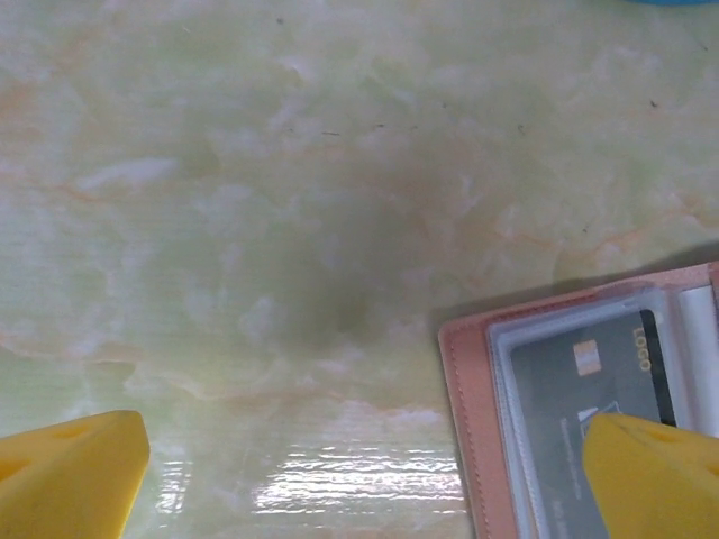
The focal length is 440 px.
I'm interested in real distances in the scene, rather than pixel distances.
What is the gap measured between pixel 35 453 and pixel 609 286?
0.171 metres

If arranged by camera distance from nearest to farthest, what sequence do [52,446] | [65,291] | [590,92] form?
[52,446]
[65,291]
[590,92]

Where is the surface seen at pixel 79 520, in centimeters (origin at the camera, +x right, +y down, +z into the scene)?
(-4.7, 4.3, 7.4)

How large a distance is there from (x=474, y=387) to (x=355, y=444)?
0.046 m

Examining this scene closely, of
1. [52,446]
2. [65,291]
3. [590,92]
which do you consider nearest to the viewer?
[52,446]

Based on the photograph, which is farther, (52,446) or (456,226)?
(456,226)

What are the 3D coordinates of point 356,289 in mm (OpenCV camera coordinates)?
(-1, 7, 150)

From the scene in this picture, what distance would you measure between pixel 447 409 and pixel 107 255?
0.408 ft

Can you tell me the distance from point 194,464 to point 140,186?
0.092 m

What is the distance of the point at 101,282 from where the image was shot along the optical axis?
140mm

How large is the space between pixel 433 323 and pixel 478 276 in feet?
0.075

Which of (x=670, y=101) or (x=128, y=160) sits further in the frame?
(x=670, y=101)

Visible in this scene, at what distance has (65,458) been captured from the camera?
0.229 ft

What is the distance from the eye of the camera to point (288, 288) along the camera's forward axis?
0.147m

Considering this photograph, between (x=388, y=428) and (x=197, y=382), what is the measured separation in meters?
0.066

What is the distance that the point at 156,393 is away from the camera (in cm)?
14.2

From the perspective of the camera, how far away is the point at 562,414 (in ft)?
0.501

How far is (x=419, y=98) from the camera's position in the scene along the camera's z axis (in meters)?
0.151

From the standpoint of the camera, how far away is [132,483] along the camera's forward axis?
89 millimetres

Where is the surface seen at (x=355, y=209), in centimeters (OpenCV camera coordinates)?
(-0.1, -2.0, 14.9)

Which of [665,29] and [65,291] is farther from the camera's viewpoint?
[665,29]

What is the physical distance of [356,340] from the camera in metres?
0.150

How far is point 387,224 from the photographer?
15.0cm
